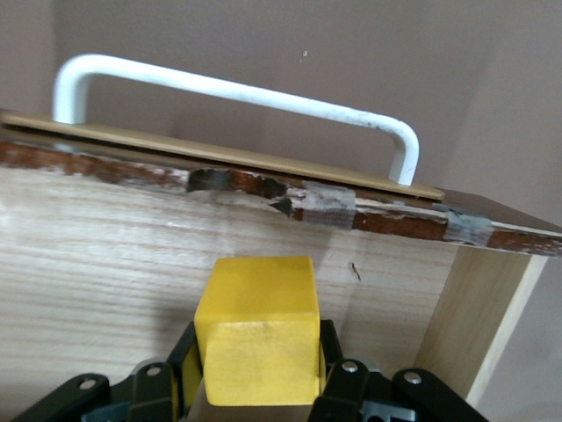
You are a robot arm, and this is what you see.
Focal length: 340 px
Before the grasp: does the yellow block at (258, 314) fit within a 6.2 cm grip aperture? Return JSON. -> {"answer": true}
